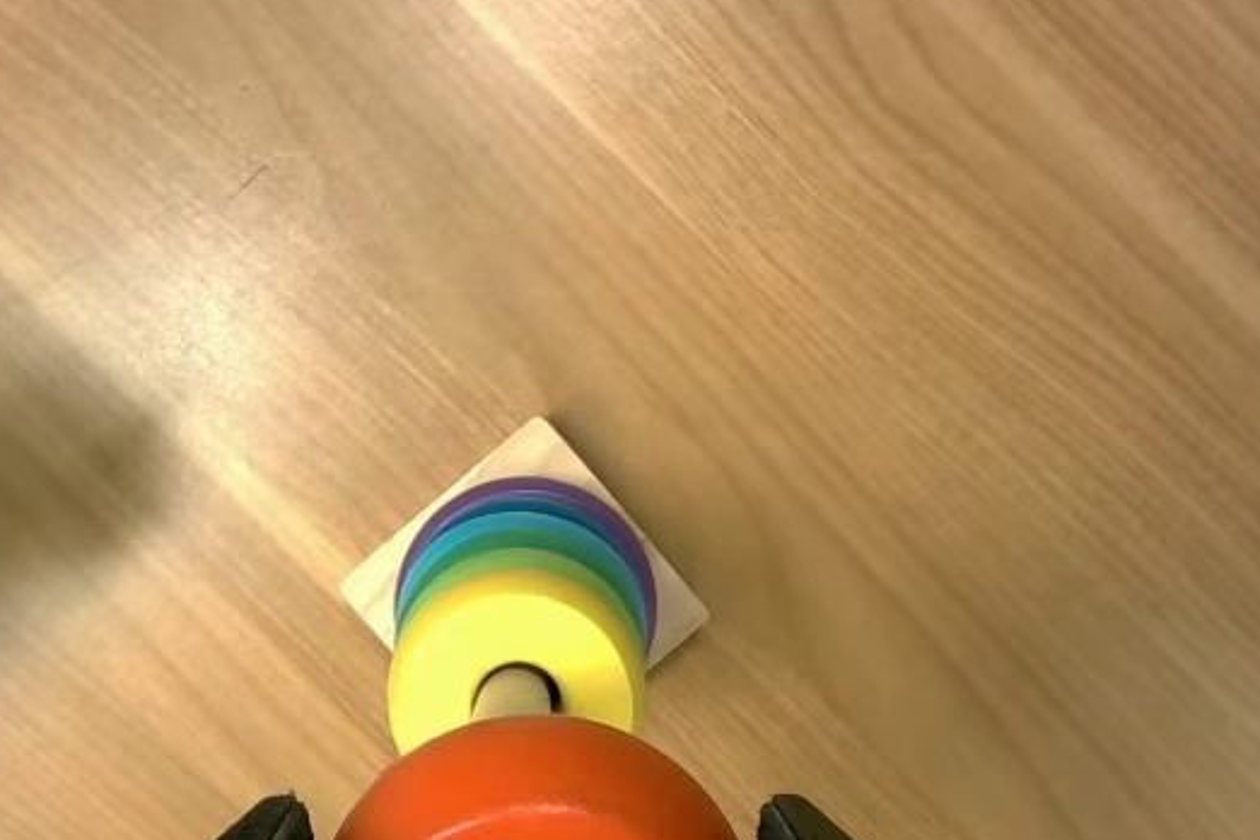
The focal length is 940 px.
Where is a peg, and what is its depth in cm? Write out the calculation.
Position in the image: (512, 693)
Edges: (477, 694), (549, 688)
Size in pixels = √((549 - 477)² + (694 - 688)²) = 72 px
Actual size ≈ 1.3 cm
Depth = focal length · actual size / size in pixels = 940 · 1.3 / 72 = 17.0 cm
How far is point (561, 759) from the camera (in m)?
0.08
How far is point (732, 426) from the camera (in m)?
0.31
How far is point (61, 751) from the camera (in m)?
0.31
